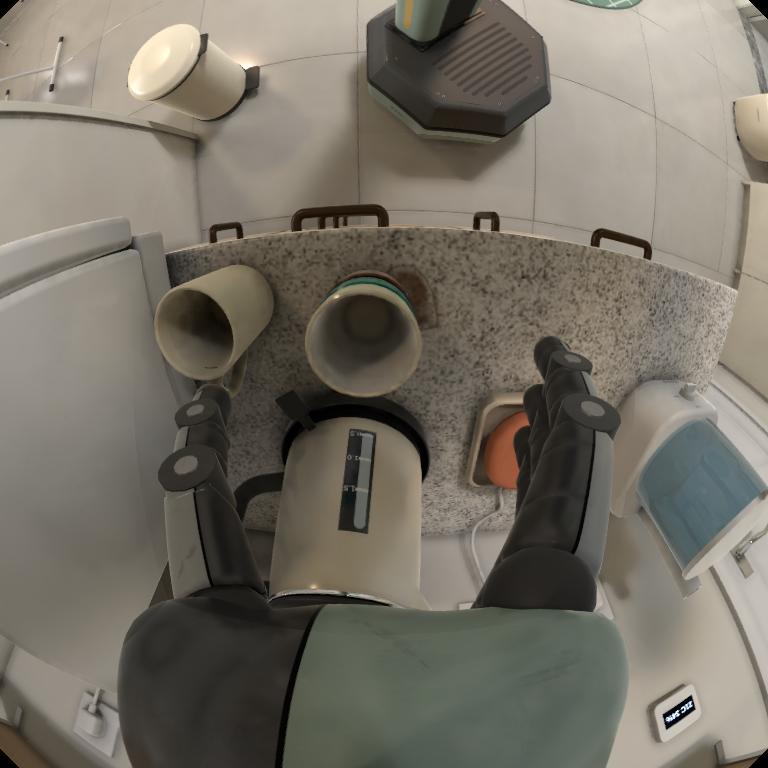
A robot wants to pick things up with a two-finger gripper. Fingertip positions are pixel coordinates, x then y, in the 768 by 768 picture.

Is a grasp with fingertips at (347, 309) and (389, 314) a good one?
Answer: No

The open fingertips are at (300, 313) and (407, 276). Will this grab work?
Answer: Yes

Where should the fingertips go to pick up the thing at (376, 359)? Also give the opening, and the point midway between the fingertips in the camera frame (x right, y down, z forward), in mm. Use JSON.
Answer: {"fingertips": [[315, 303], [421, 321]], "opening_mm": 90, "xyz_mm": [-13, -60, 259]}

